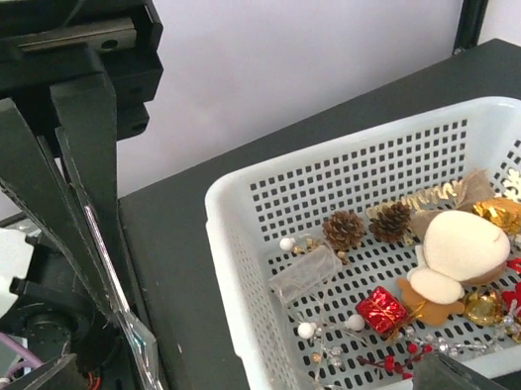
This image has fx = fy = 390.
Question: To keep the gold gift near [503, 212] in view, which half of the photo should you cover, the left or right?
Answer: left

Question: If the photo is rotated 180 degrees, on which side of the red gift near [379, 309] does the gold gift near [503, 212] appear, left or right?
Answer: left

